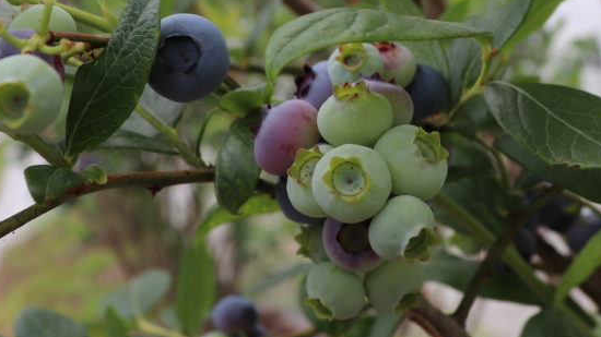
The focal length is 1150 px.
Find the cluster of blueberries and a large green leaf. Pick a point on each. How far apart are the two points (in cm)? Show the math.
Cluster of blueberries: pixel (360, 173), depth ≈ 20.3 cm
Large green leaf: pixel (351, 29), depth ≈ 19.9 cm
Gap across the image ≈ 2.5 cm
Depth gap = 20.3 - 19.9 = 0.4 cm
Total distance = √(gap across the image² + depth gap²) = √(2.5² + 0.4²) = 2.5 cm
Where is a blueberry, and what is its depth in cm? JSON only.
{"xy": [188, 58], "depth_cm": 22.2}
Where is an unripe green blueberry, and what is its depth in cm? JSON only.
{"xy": [21, 94], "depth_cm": 18.8}
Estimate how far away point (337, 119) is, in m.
0.21
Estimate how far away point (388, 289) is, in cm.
22.6
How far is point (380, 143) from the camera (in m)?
0.21
